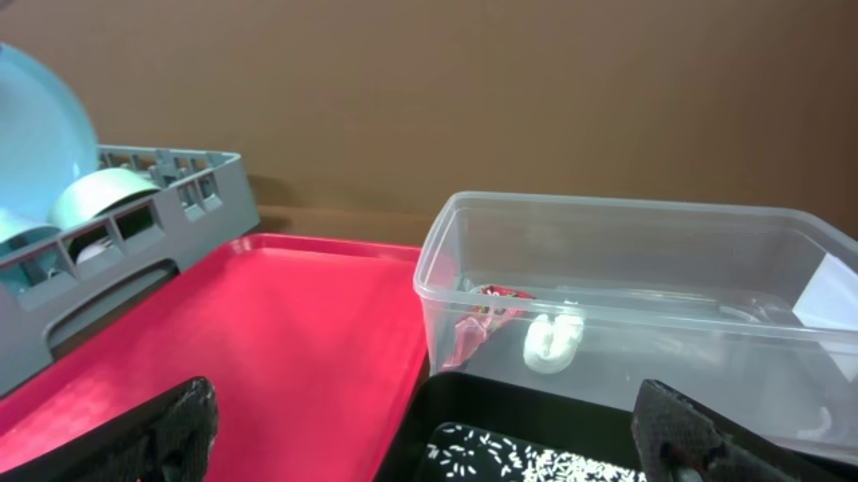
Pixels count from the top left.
Question for the scene: gripper goes 7 cm ahead in its facing direction — is the red wrapper still beyond it? Write 1 for yes and 0 for no. -> 1
By how much, and which way, is the red wrapper off to the side of the gripper? -> right 3.8 cm
